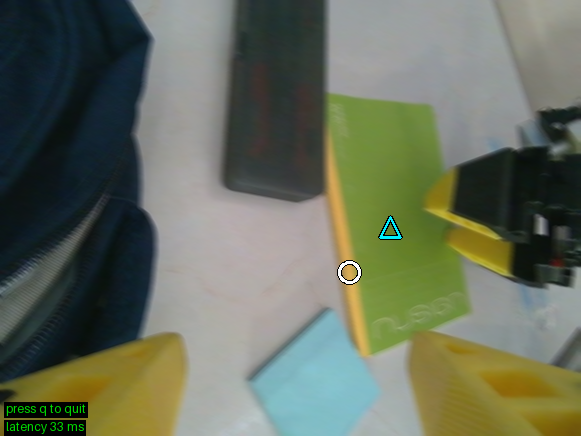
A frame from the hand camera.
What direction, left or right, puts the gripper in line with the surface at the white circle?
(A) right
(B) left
A
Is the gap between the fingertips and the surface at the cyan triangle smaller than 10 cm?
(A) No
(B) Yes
A
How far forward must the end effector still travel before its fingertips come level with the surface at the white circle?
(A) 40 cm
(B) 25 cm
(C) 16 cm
C
